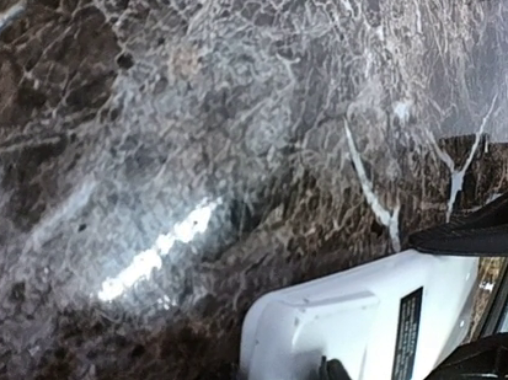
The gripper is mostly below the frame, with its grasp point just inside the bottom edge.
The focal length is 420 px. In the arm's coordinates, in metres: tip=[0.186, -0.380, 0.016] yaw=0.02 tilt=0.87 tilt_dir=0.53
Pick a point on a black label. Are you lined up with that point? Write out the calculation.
Black label: at (408, 322)
Going straight down, the gripper lands at: (281, 379)
Gap right in the image ≈ 0.051 m
Gap up in the image ≈ -0.002 m
Image right, in the arm's axes = (cos(yaw), sin(yaw)) = (cos(0.02), sin(0.02)) = (1.000, 0.020)
Image up, in the arm's axes = (-sin(yaw), cos(yaw)) = (-0.020, 1.000)
Move = gap right × image right + gap up × image up = 0.051 × (1.000, 0.020) + (-0.002) × (-0.020, 1.000) = (0.051, -0.001) m
New position = tip + move = (0.186, -0.380) + (0.051, -0.001) = (0.237, -0.381) m
Length of the move = √(0.051² + (-0.001)²) = 0.051 m
Lined up (within 0.02 m)? 0.051 ≥ 0.02, so no
